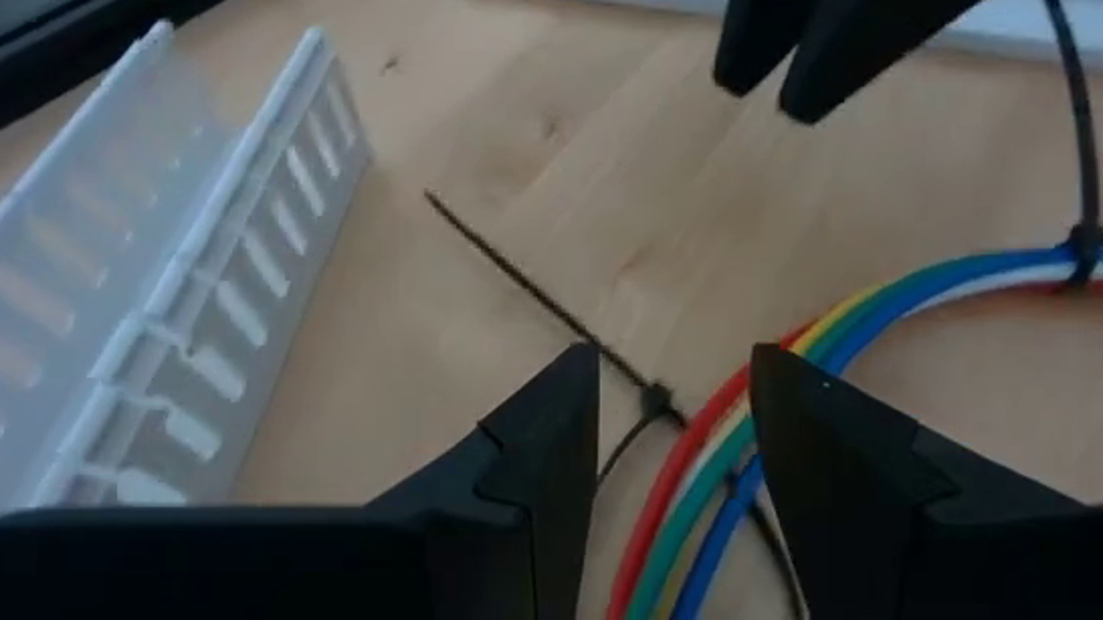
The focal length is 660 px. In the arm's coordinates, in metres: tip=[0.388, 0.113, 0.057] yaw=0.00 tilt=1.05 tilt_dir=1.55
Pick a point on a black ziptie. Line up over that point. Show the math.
Black ziptie: pixel (649, 396)
Where the gripper would land: (660, 487)
Gap right in the picture ≈ -0.002 m
Gap up in the picture ≈ 0.023 m
Picture right, in the arm's axes = (cos(yaw), sin(yaw)) = (cos(0.00), sin(0.00)) = (1.000, 0.000)
Picture up, in the arm's axes = (-sin(yaw), cos(yaw)) = (0.000, 1.000)
Move = gap right * picture right + gap up * picture up = -0.002 * (1.000, 0.000) + 0.023 * (0.000, 1.000) = (-0.002, 0.023) m
Goal = tip + move = (0.388, 0.113) + (-0.002, 0.023) = (0.386, 0.136) m
Distance to move = sqrt((-0.002)^2 + 0.023^2) = 0.023 m
Lined up already (within 0.02 m)? 0.023 >= 0.02, so no
